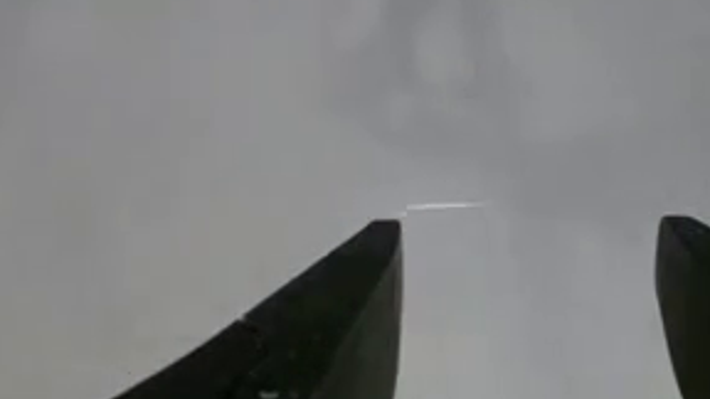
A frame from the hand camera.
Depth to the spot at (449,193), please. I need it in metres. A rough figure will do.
approximately 0.22 metres
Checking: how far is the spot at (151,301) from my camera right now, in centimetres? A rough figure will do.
approximately 20 centimetres
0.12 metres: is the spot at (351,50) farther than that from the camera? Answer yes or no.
yes
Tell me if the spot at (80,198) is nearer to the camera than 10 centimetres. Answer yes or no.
no
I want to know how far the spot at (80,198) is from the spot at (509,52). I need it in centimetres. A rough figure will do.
approximately 14 centimetres
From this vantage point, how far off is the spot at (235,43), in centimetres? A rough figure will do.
approximately 27 centimetres
